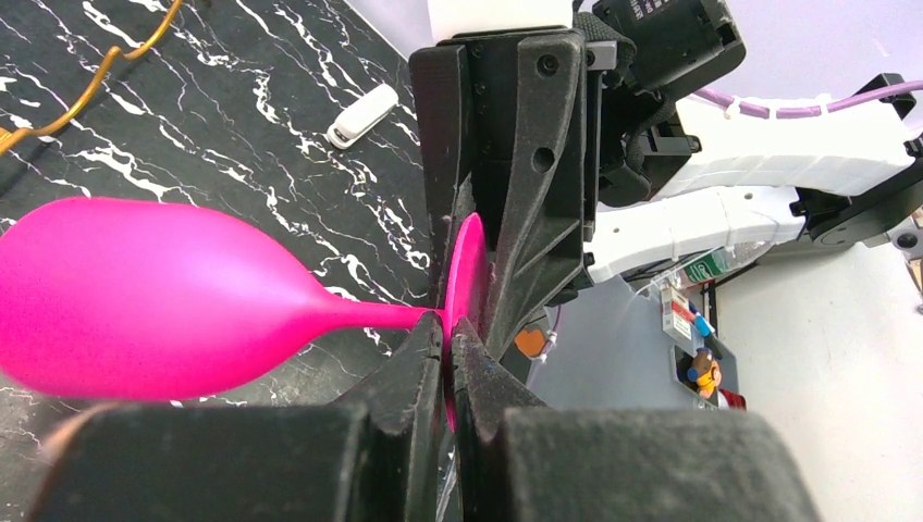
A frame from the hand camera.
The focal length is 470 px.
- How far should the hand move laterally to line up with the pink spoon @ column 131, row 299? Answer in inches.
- Left by 3.9 in.
